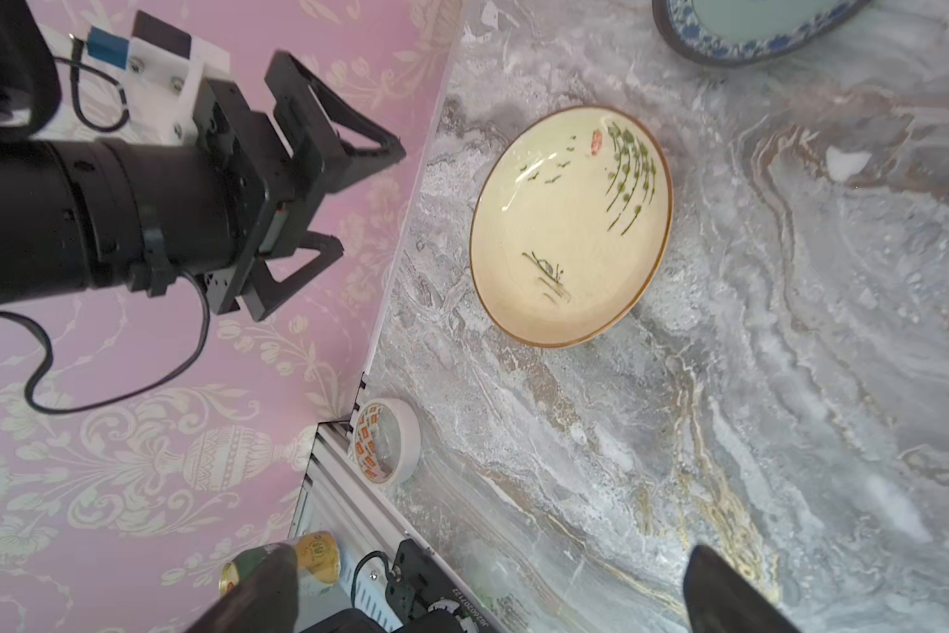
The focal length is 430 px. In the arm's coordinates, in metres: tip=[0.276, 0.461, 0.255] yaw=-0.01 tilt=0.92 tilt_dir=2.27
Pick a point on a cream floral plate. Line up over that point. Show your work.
Cream floral plate: at (571, 221)
Where the gripper would land: (731, 470)
Offset right in the image ≈ -0.101 m
Offset up in the image ≈ 0.180 m
Image right, in the arm's axes = (cos(yaw), sin(yaw)) = (cos(-0.01), sin(-0.01)) = (1.000, -0.010)
Image up, in the arm's axes = (-sin(yaw), cos(yaw)) = (0.010, 1.000)
Move = offset right * image right + offset up * image up = -0.101 * (1.000, -0.010) + 0.180 * (0.010, 1.000) = (-0.099, 0.181) m
Goal = tip + move = (0.276, 0.461) + (-0.099, 0.181) = (0.177, 0.642) m
Distance to move = sqrt((-0.099)^2 + 0.181^2) = 0.206 m
Lined up before moving (within 0.02 m)? 0.206 >= 0.02, so no
